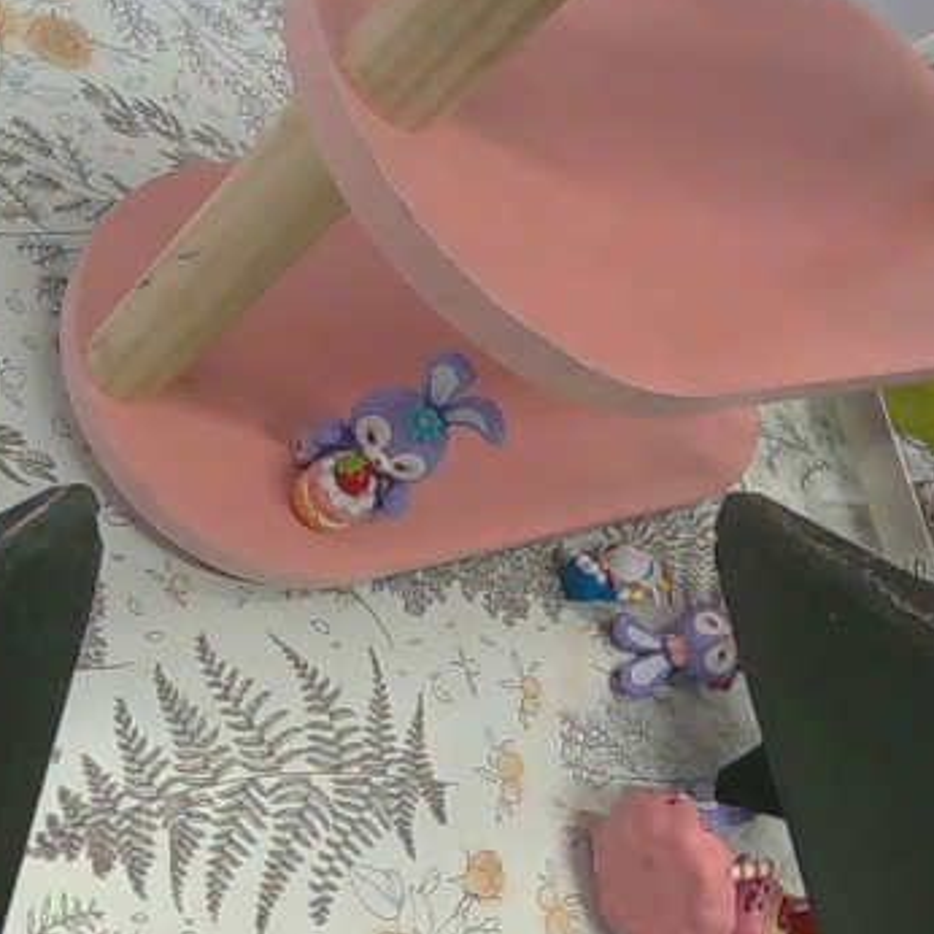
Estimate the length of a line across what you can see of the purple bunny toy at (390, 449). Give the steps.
Physical span ≈ 3.4 cm
Edges: (362, 397), (409, 482)
Span in pixels = sqrt((409 - 362)^2 + (482 - 397)^2) = 97 px
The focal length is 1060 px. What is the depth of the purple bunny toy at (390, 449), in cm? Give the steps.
Depth = focal length * physical span / span in pixels = 1060 * 3.4 / 97 = 37.2 cm
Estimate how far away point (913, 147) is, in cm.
43.7
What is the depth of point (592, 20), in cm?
32.2
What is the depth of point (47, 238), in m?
0.406
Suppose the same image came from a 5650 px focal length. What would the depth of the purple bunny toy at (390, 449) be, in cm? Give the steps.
Depth = focal length * physical span / span in pixels = 5650 * 3.4 / 97 = 198.0 cm
